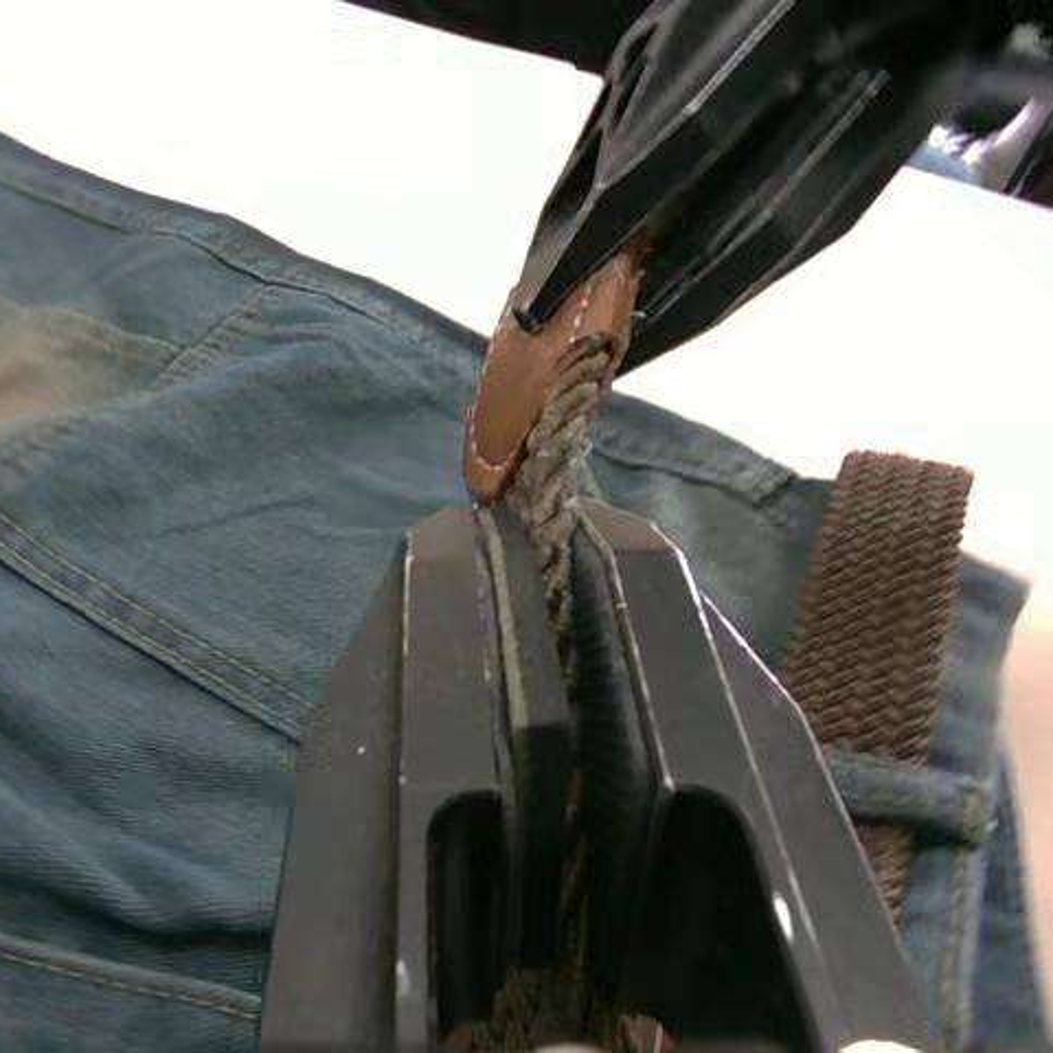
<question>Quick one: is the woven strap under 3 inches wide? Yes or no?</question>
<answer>Yes</answer>
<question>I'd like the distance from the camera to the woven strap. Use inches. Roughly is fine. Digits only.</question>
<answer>9</answer>
